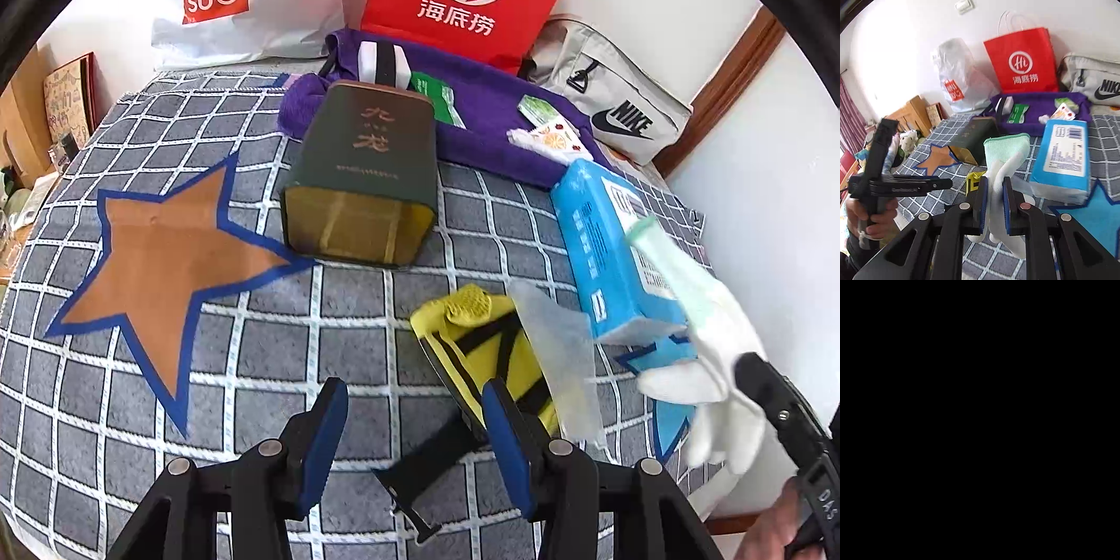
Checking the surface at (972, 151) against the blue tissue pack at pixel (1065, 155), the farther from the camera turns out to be the surface at (972, 151).
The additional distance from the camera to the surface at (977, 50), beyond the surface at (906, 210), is 26.3 cm.
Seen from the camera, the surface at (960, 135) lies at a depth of 33.0 cm.
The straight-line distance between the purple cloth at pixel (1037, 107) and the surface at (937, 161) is 37.2 cm.
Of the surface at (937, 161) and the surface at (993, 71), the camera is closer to the surface at (937, 161).
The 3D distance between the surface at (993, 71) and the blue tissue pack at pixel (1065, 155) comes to 54.0 cm.
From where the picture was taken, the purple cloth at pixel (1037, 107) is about 41.0 cm away.
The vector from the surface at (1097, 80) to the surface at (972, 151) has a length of 43.8 cm.
